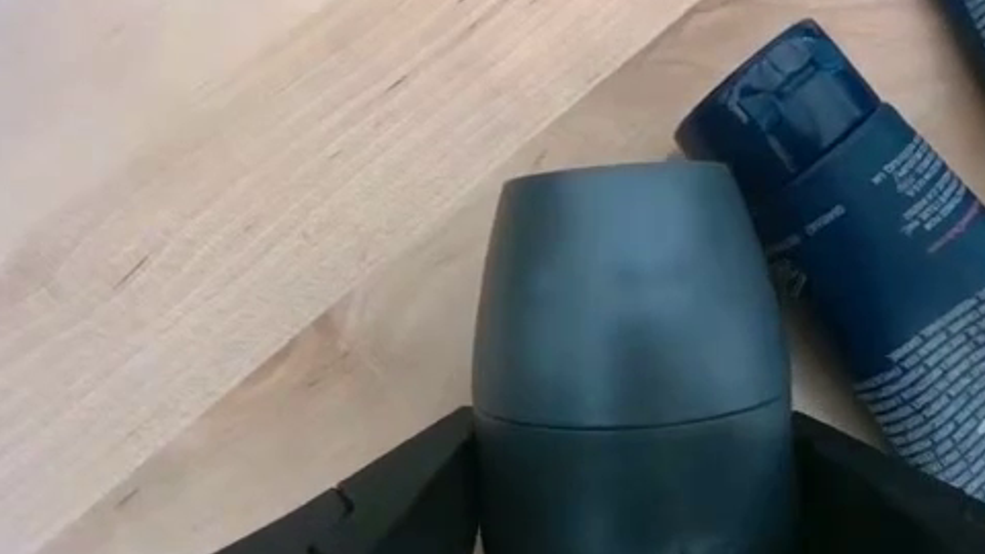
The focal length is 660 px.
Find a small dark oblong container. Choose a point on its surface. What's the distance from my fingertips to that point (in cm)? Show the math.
Where the fingertips would meet: at (643, 424), depth: about 10.9 cm
Small dark oblong container: at (631, 409), depth: about 7.8 cm
Forward = object depth - fingertip depth = 7.8 - 10.9 = -3.1 cm
Right of the fingertips: about -0.5 cm
Down from the fingertips: about -0.7 cm
Total distance = sqrt(forward^2 + right^2 + down^2) = sqrt((-3.1)^2 + (-0.5)^2 + (-0.7)^2) = 3.2 cm
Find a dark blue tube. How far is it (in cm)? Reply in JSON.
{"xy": [955, 337], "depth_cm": 9.6}
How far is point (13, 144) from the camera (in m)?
0.11
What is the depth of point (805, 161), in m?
0.10
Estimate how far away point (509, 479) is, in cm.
8.5
